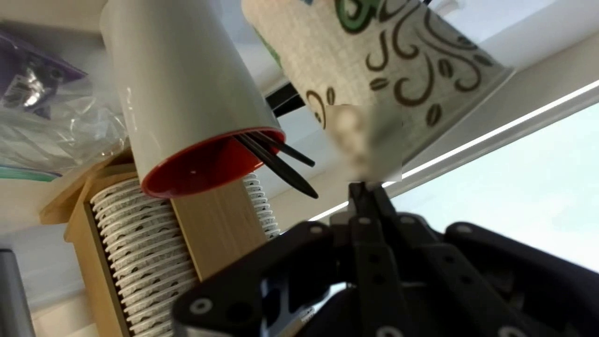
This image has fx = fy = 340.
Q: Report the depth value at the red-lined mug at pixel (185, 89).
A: 173 mm
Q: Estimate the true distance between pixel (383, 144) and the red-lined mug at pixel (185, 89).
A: 103 mm
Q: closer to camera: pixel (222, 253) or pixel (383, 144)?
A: pixel (383, 144)
